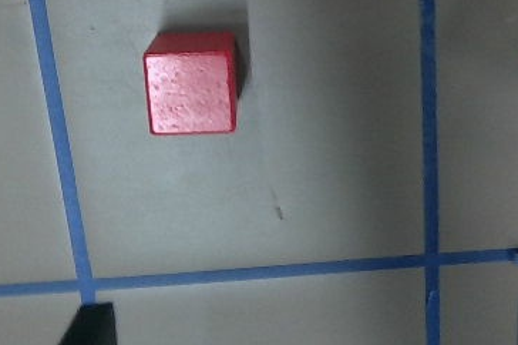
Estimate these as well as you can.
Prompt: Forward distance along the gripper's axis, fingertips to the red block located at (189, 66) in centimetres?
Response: The forward offset of the red block located at (189, 66) from the gripper's fingertips along the approach axis is 21.1 cm.

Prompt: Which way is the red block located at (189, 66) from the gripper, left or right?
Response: Compared with the jaws, the red block located at (189, 66) is off to the left.

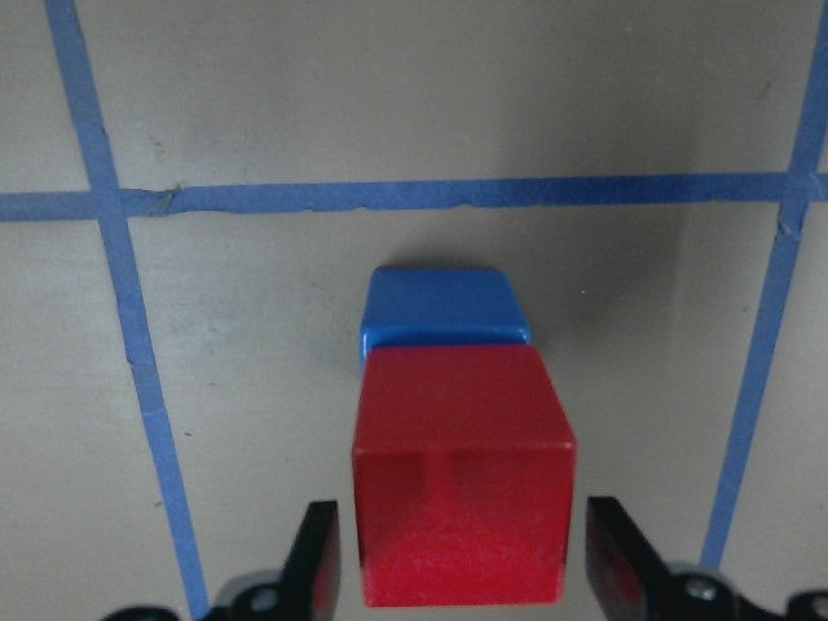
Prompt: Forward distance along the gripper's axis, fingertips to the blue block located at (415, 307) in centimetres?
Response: The forward offset of the blue block located at (415, 307) from the gripper's fingertips along the approach axis is 3.2 cm.

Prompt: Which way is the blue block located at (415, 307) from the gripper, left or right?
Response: Compared with the jaws, the blue block located at (415, 307) is off to the left.

